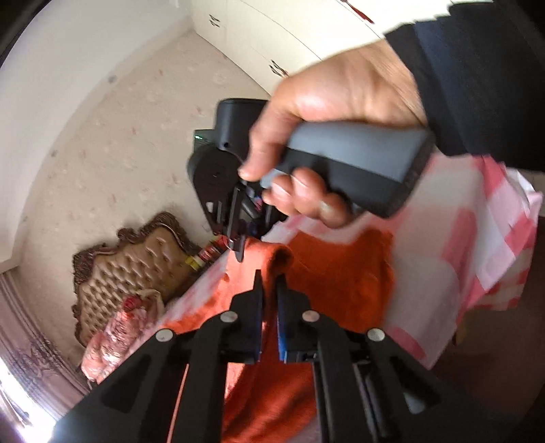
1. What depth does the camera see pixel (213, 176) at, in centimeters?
15.7 cm
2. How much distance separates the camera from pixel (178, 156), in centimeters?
156.8 cm
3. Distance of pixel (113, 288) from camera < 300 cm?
yep
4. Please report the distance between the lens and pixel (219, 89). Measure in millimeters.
1564 mm
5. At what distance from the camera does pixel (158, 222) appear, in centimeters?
151.9 cm
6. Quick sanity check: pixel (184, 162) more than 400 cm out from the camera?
nope
